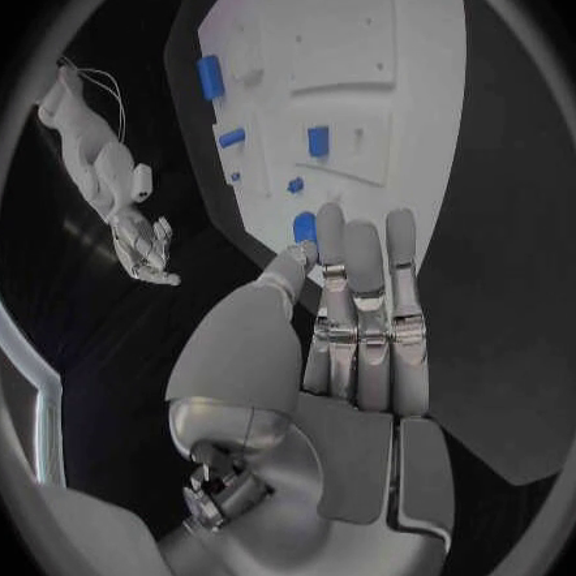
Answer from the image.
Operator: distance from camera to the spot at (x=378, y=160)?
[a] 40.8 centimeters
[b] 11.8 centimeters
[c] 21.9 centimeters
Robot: b
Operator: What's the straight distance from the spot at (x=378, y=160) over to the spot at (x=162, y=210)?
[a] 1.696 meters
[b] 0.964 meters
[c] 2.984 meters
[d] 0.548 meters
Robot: b
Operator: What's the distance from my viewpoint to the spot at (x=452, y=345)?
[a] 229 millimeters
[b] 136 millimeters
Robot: b
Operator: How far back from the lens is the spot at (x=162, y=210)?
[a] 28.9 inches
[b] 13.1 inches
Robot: a
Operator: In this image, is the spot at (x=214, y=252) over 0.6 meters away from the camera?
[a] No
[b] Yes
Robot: b
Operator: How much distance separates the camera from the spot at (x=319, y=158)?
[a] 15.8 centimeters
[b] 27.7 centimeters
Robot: a
